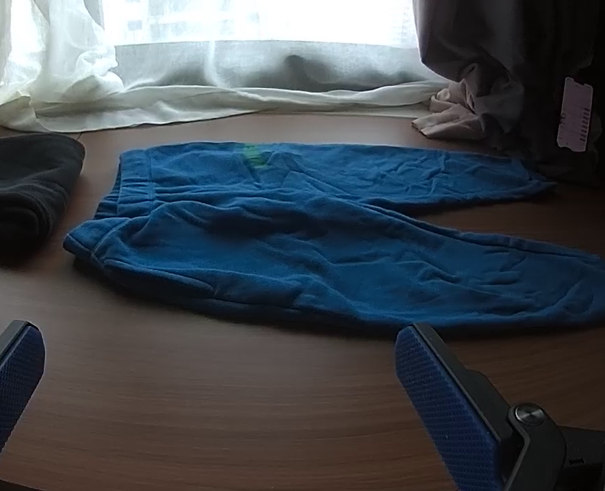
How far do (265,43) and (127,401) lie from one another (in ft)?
2.130

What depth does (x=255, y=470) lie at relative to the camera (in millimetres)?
254

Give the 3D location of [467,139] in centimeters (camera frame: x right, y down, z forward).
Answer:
(29.1, -17.3, 68.3)

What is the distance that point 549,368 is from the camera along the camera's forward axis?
33.0cm

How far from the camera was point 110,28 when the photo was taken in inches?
24.94

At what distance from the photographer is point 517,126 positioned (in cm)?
60.0

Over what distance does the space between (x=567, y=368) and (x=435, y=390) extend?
12.91 inches

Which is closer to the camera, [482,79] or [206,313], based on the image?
[206,313]

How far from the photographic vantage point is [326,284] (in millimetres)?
380

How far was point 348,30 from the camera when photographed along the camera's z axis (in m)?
0.716

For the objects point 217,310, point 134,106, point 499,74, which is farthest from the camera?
point 134,106

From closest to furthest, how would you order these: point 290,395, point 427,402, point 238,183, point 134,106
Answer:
point 427,402 < point 290,395 < point 238,183 < point 134,106

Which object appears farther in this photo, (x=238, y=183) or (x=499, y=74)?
(x=499, y=74)

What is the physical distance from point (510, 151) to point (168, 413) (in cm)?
64.3

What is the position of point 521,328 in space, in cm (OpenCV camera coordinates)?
(21.3, 8.2, 36.6)

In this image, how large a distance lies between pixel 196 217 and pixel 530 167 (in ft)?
1.703

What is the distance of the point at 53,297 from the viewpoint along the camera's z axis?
342 mm

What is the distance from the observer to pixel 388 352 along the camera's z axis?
34.1cm

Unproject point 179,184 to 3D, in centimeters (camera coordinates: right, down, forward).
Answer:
(-14.8, -7.3, 49.3)

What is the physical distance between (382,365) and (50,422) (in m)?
0.257

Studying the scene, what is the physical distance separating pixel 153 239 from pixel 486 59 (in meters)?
0.589

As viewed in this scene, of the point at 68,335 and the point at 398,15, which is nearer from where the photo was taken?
the point at 68,335

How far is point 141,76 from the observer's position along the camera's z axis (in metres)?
0.700
